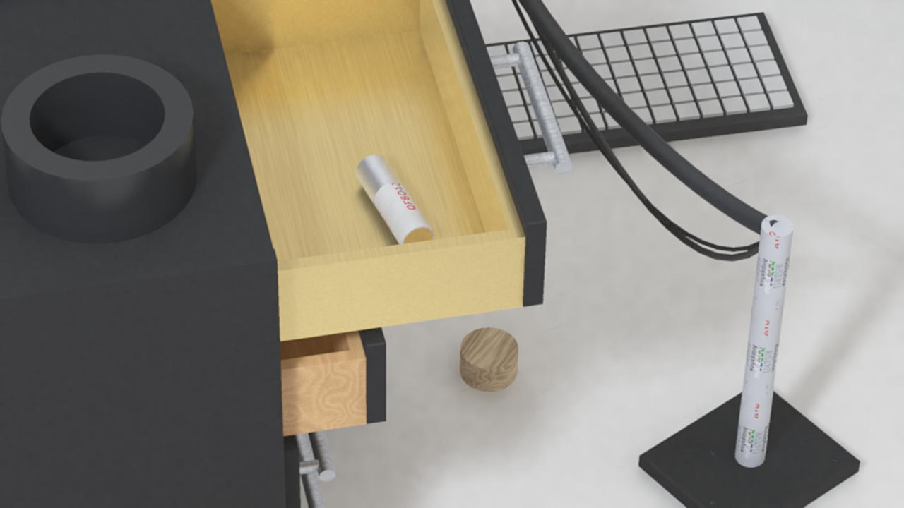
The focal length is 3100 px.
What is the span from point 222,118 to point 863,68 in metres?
0.827

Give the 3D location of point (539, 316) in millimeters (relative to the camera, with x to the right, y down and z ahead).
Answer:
(65, 46, 2284)

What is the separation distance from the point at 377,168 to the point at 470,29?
106mm

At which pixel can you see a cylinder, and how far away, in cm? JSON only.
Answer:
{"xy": [489, 359], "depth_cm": 221.8}

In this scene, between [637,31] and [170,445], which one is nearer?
[170,445]

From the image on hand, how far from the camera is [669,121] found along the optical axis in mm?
2422

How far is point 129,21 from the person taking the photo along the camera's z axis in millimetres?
1877

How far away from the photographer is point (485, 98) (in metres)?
1.848

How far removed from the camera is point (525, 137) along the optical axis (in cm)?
240.4

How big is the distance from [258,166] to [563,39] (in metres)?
0.306

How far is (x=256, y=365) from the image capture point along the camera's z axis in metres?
1.780

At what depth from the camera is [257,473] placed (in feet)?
6.047

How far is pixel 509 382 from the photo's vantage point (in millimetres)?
2230

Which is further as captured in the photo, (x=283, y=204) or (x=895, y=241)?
(x=895, y=241)

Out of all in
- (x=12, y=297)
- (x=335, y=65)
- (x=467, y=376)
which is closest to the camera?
(x=12, y=297)

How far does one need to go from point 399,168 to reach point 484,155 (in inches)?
3.44

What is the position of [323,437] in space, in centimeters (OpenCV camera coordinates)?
(-8.3, 11.9, 201.6)

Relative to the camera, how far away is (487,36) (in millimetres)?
2517
